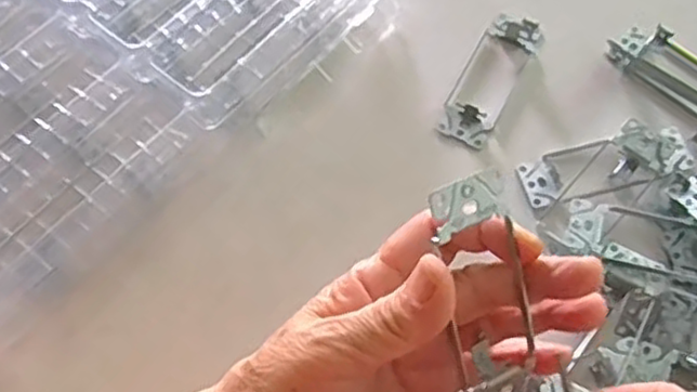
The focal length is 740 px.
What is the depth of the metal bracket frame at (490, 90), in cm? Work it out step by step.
Endpoints: (524, 17), (455, 141)
True span: about 9.3 cm
Apparent span = sqrt((524 - 455)^2 + (141 - 17)^2) = 142 px
Distance from the camera = focal length * true span / apparent span = 740 * 9.3 / 142 = 48.5 cm
